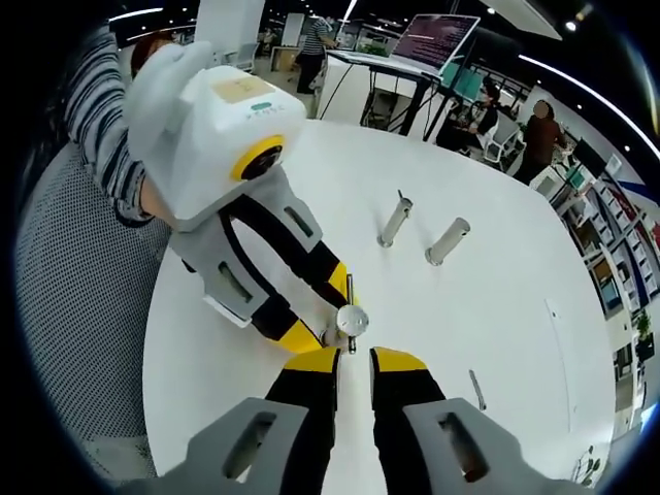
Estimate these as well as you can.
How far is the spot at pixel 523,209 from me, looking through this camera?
44.7 cm.
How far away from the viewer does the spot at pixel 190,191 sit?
6.5 cm.
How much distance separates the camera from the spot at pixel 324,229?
24.1 cm.
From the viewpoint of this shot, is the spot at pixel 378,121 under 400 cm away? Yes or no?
Yes.
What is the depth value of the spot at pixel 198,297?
16.5 cm.
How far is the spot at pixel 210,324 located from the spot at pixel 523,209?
70.5 cm.
